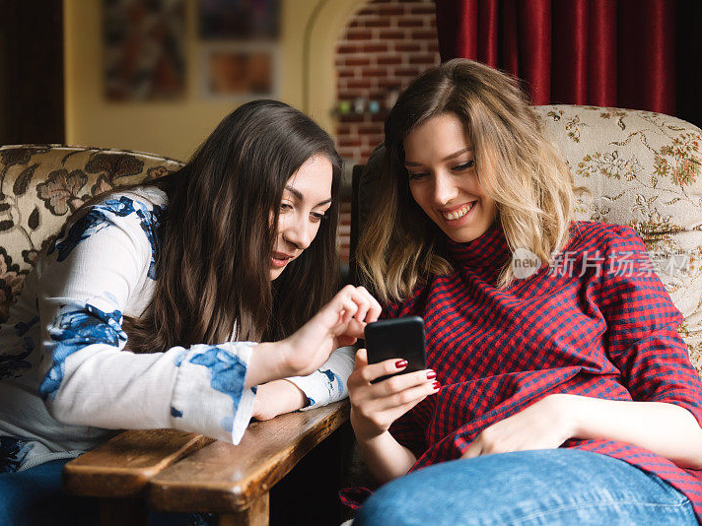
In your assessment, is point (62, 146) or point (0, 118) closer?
point (62, 146)

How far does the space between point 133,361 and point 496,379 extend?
0.61 metres

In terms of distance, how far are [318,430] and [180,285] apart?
35 cm

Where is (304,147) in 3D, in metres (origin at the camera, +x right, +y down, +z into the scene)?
(-0.08, -0.21, 1.35)

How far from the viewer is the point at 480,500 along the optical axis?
91 cm

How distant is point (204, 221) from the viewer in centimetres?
133

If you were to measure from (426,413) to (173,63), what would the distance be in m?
4.96

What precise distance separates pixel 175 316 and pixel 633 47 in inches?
56.1

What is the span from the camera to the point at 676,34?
2035mm

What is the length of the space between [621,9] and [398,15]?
13.4 feet

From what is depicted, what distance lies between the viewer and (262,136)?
4.36 ft

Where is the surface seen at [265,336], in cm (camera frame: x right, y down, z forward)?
(-17, 15, 149)

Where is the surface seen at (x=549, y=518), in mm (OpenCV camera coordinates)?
(243, 313, 929)

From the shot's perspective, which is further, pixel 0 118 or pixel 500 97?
pixel 0 118

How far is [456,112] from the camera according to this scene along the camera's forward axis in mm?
1356

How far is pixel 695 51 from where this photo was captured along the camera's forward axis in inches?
79.2

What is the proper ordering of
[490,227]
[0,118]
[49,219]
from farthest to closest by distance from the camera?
[0,118], [49,219], [490,227]

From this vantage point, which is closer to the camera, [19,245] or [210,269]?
[210,269]

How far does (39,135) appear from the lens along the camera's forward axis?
559 cm

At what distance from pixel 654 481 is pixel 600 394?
178 mm

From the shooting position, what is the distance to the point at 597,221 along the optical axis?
61.3 inches

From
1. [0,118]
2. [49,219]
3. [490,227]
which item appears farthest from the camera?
[0,118]

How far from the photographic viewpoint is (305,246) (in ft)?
4.47
